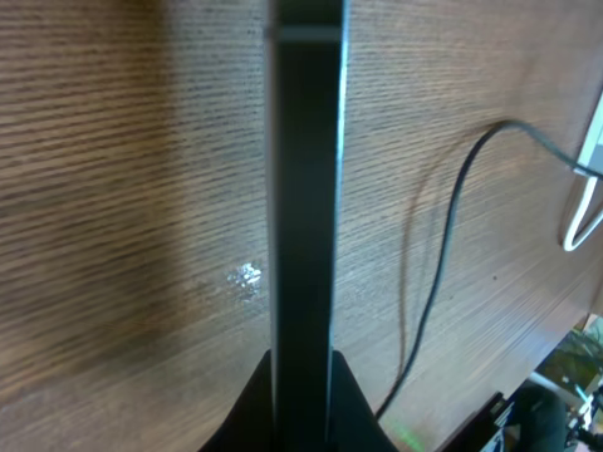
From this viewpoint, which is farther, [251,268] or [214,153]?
[251,268]

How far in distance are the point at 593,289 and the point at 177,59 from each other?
32.23 inches

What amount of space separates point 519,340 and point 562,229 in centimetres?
15.4

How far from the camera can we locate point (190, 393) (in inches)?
6.32

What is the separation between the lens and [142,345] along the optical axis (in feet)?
0.45

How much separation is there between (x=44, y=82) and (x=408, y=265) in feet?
0.64

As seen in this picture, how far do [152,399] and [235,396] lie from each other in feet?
0.14

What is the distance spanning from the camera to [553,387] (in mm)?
1823

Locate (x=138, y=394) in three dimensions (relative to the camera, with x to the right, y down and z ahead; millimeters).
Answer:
(-58, 60, 145)

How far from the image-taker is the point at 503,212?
0.972 feet

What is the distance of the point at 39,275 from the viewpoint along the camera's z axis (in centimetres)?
10.8

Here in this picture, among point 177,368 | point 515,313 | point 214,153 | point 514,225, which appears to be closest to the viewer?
point 214,153

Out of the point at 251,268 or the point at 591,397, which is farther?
the point at 591,397

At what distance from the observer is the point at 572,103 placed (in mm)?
300

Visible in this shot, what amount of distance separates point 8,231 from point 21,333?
0.100 ft

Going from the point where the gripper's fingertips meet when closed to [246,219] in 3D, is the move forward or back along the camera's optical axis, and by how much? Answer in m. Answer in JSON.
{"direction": "forward", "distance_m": 0.051}

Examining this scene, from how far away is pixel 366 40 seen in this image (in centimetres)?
15.0

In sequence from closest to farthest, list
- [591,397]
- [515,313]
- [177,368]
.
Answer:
[177,368] → [515,313] → [591,397]

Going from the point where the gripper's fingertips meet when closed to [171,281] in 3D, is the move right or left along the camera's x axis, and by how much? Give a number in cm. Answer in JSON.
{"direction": "left", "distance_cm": 4.3}

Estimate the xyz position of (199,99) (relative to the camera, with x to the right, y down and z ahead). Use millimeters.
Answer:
(-30, -37, 118)

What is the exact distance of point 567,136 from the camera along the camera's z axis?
0.32 metres

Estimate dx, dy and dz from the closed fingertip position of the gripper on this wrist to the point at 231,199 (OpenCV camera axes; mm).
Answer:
(-23, -43, 43)

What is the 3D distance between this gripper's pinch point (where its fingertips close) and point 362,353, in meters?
0.15

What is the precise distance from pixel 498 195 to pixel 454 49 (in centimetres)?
12.8

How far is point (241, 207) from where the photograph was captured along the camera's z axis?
0.466ft

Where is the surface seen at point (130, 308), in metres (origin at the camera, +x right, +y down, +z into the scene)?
(-0.054, 0.026, 0.128)

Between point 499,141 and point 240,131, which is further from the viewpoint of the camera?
point 499,141
